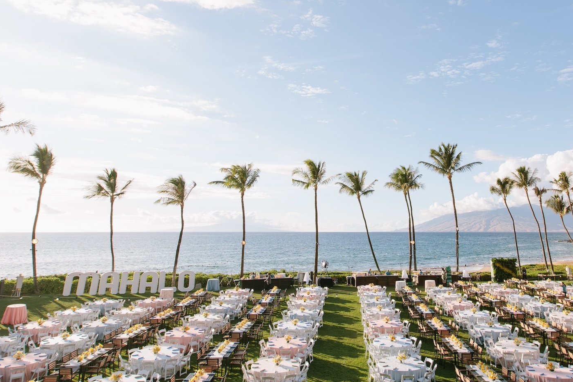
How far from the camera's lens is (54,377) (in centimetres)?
1136

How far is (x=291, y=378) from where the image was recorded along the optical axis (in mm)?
11503

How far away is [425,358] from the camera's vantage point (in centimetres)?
1262

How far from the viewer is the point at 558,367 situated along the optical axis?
1093 centimetres

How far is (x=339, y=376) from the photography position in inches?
506

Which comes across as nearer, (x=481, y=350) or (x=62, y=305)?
(x=481, y=350)

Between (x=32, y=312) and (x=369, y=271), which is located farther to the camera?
(x=369, y=271)

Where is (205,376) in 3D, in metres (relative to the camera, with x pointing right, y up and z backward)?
(-2.22, -5.12, -10.91)

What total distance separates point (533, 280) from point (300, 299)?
24279mm

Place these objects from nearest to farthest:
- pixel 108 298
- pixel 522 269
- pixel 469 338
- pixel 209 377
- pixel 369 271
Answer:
1. pixel 209 377
2. pixel 469 338
3. pixel 108 298
4. pixel 369 271
5. pixel 522 269

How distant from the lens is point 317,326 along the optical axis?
17.0m

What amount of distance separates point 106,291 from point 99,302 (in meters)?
7.85

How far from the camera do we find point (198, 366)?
1265 cm

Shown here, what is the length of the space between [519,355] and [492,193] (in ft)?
127

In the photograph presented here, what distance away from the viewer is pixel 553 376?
1034 centimetres

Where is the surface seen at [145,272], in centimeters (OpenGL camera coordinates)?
(-1003, -576, -2781)

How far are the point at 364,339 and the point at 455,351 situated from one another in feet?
13.0

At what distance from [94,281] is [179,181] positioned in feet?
44.2

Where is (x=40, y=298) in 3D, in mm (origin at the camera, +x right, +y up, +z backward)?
(-17281, -7492, -27702)

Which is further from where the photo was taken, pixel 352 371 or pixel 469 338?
pixel 469 338

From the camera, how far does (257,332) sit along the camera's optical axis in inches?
696

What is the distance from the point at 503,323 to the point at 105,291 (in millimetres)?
25623

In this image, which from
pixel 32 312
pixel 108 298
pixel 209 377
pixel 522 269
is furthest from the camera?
pixel 522 269
